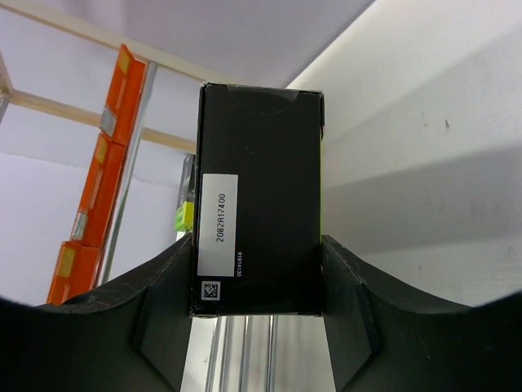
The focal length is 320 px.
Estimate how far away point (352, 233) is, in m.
0.285
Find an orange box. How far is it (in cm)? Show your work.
Position in the image: (95, 208)
Opposite edges: (85, 245), (113, 142)
Size in the image = sqrt((113 - 85)^2 + (245 - 142)^2) = 107 px
Real size ≈ 9.8 cm
Depth = focal length * real size / size in the image = 320 * 9.8 / 107 = 29.3 cm
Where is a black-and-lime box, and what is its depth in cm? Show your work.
Position in the image: (256, 263)
Opposite edges: (256, 314), (257, 88)
Size in the image = sqrt((257 - 256)^2 + (314 - 88)^2) = 226 px
Real size ≈ 8.9 cm
Depth = focal length * real size / size in the image = 320 * 8.9 / 226 = 12.6 cm
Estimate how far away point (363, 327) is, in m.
0.080
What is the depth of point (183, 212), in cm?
66.5
